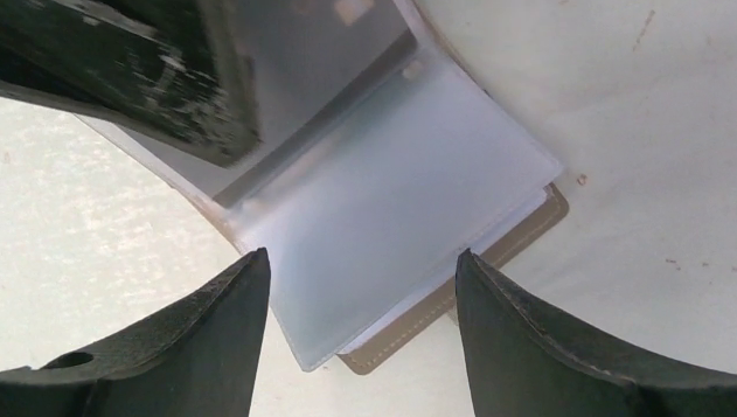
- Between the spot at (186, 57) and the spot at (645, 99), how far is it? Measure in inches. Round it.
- approx. 7 inches
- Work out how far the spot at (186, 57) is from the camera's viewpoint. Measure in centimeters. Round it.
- approx. 9 centimeters
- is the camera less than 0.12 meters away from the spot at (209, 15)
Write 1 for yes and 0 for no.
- 1
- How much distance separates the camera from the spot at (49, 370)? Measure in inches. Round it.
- approx. 3 inches
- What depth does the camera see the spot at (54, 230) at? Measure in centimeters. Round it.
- approx. 18 centimeters
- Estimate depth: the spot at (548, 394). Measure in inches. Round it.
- approx. 3 inches
